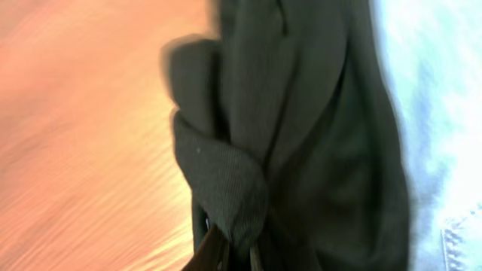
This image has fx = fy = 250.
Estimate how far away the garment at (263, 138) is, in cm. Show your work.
Real span ≈ 21.3 cm
Opposite edges: (175, 145), (396, 128)
Span in pixels = √((396 - 175)² + (145 - 128)²) = 222 px
Depth = focal length × real span / span in pixels = 250 × 21.3 / 222 = 24.0 cm
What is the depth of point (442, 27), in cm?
22.1
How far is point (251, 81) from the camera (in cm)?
23.0
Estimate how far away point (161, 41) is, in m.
0.29
